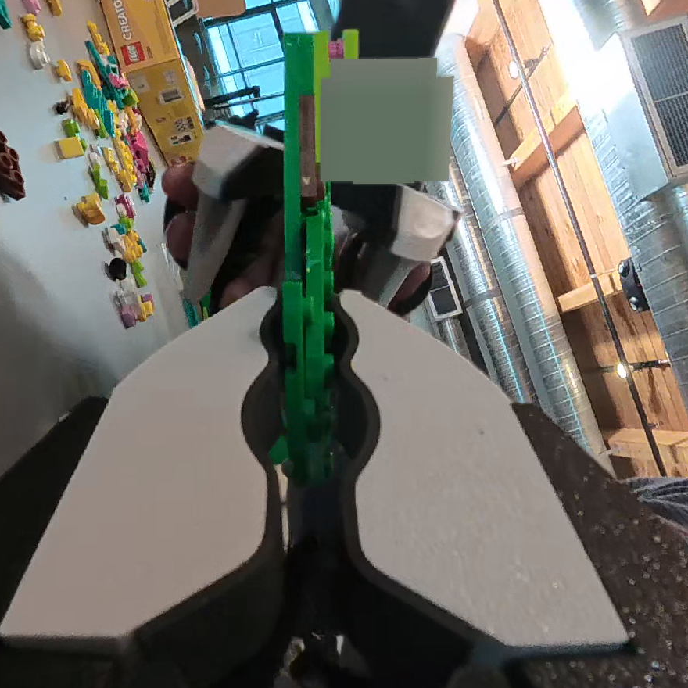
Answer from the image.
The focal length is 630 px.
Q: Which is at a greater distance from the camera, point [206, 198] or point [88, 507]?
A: point [206, 198]
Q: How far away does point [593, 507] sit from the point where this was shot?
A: 8.0 cm
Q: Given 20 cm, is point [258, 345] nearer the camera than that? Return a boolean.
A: true
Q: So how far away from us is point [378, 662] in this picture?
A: 7.7 cm
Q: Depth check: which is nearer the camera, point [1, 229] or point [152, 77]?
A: point [1, 229]
